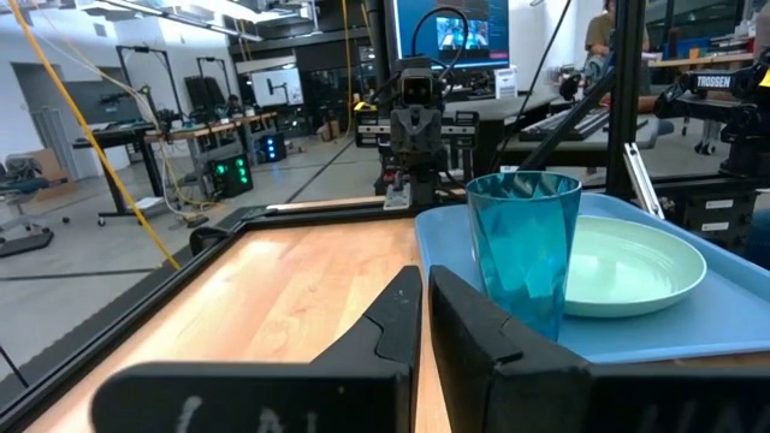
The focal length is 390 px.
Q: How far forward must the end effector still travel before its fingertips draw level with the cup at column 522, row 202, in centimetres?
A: Along the tool axis, the cup at column 522, row 202 sits beyond the tool tip by 17.5 cm.
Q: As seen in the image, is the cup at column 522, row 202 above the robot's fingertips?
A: Yes.
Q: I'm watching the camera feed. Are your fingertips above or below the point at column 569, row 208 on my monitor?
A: The fingertips appear below the point at column 569, row 208 in the photo.
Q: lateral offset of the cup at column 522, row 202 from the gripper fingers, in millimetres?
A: The lateral move that lines the hand up with the cup at column 522, row 202 is 87 mm to the right.
